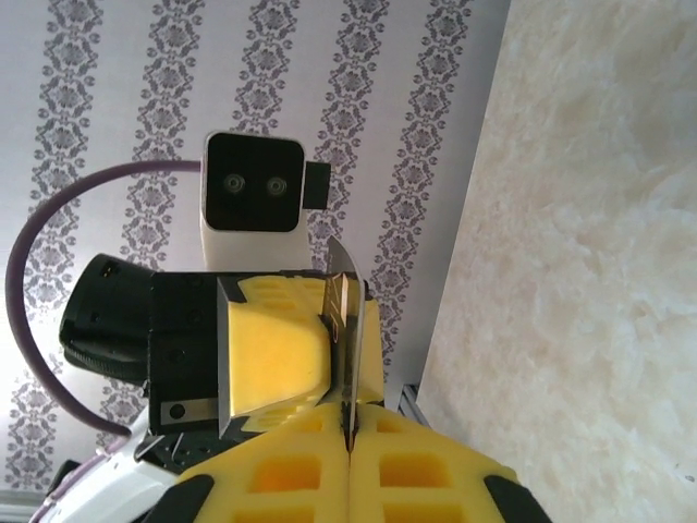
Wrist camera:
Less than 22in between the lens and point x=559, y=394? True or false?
True.

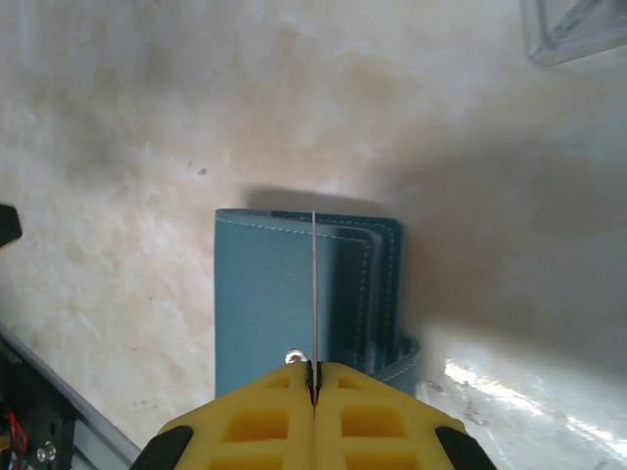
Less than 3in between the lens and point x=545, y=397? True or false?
False.

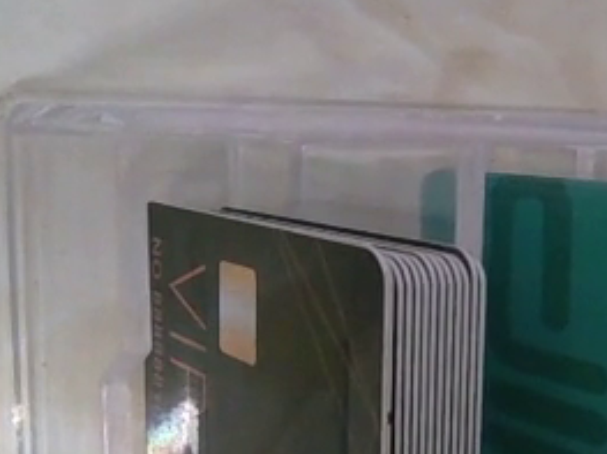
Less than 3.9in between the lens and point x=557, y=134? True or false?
False.

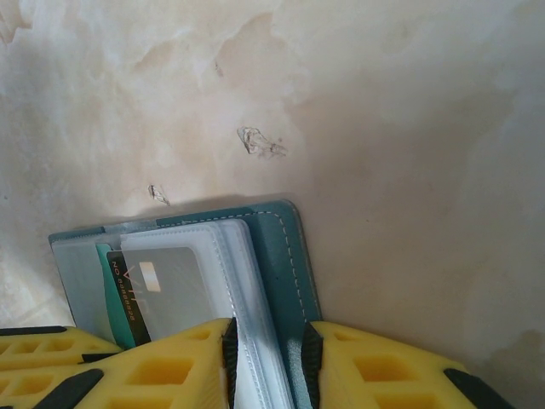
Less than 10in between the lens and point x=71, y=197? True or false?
True.

